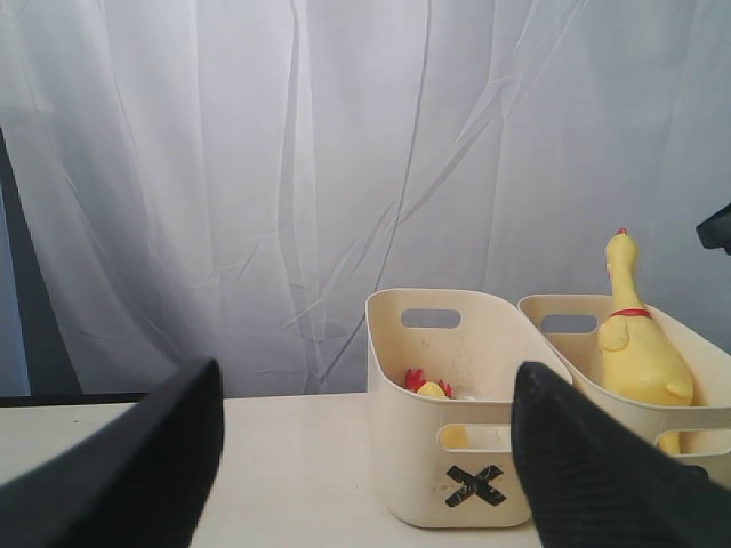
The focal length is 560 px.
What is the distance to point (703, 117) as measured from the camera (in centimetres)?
81.7

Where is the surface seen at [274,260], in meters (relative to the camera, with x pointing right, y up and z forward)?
(-0.132, -0.018, 0.825)

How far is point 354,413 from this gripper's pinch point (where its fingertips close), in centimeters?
59.8

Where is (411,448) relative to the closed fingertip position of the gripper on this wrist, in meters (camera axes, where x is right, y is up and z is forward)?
(0.040, -0.143, 0.374)

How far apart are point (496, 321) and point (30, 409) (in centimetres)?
55.7

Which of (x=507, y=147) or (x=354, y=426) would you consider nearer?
(x=354, y=426)

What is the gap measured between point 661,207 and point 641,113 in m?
0.152

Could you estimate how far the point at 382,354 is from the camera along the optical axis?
696 millimetres

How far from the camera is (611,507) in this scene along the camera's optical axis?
0.077 m

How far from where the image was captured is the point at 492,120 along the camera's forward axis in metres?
0.782

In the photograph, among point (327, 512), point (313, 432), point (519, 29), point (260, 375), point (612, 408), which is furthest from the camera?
point (260, 375)

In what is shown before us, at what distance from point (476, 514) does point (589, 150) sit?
535 millimetres

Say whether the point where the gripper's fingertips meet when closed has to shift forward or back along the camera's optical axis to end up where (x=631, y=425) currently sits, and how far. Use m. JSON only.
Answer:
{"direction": "forward", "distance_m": 0.364}

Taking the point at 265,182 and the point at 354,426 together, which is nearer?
the point at 354,426

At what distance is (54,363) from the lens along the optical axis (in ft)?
3.235

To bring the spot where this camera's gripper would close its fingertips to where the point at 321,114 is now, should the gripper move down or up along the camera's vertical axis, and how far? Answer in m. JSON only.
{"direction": "up", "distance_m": 0.211}

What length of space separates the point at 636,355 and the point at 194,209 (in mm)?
587

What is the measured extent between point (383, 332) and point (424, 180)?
0.235m

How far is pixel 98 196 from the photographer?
0.807 m

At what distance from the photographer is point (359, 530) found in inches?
20.50

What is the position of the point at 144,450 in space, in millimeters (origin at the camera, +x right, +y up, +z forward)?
(-32, -29, 82)

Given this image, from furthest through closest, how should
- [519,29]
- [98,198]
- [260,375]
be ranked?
1. [260,375]
2. [98,198]
3. [519,29]

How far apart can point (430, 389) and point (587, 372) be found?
10.42 inches

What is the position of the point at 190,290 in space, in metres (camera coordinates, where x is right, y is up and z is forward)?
(-0.261, -0.063, 0.847)

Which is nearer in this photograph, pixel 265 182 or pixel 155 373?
pixel 265 182

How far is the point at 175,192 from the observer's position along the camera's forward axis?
78.7 cm

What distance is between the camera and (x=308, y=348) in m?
0.887
